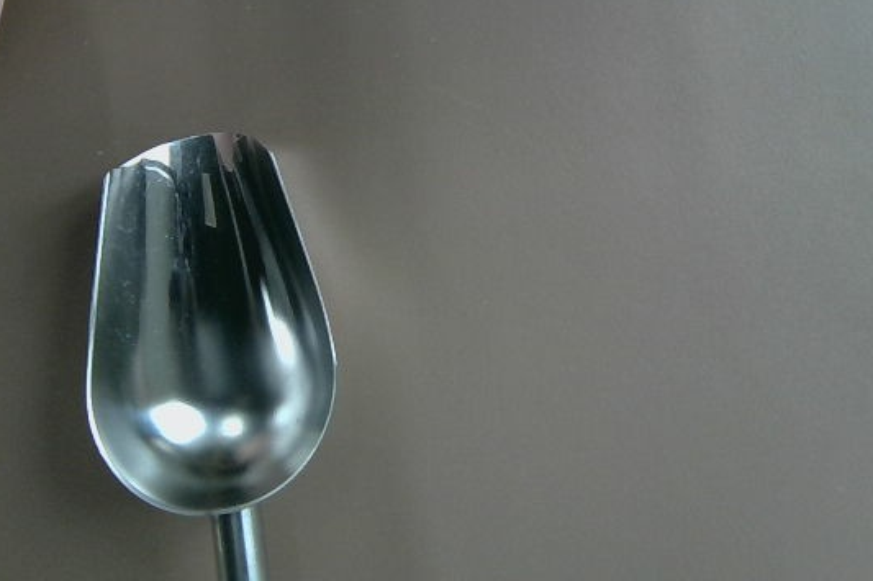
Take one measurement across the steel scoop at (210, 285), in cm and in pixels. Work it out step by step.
Physical span ≈ 15.0 cm
Endpoints: (210, 135), (210, 514)
Span in pixels = 514 - 135 = 379 px
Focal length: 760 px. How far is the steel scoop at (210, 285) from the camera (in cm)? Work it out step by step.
Depth = focal length · physical span / span in pixels = 760 · 15.0 / 379 = 30.1 cm
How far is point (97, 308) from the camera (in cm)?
30.4
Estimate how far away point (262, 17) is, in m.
0.325
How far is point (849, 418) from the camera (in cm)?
32.8
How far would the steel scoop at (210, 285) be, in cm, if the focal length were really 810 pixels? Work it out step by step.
Depth = focal length · physical span / span in pixels = 810 · 15.0 / 379 = 32.1 cm
